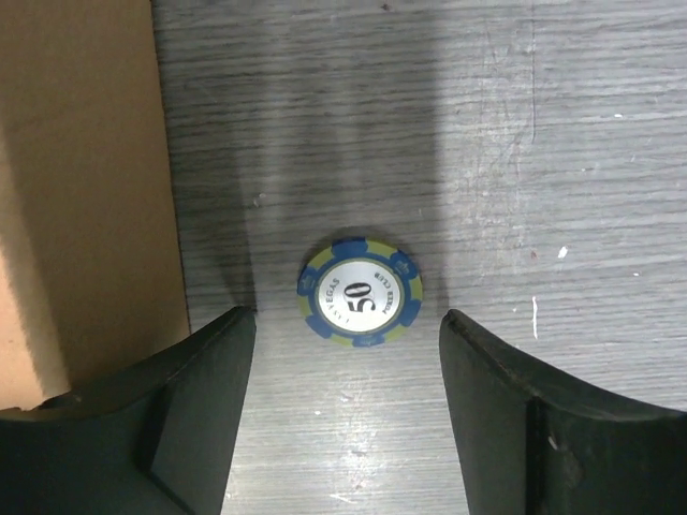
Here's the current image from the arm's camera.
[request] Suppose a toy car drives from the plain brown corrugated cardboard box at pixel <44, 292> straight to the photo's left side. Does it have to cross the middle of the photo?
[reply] no
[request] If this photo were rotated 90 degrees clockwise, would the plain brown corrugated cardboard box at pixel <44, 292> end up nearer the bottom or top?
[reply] top
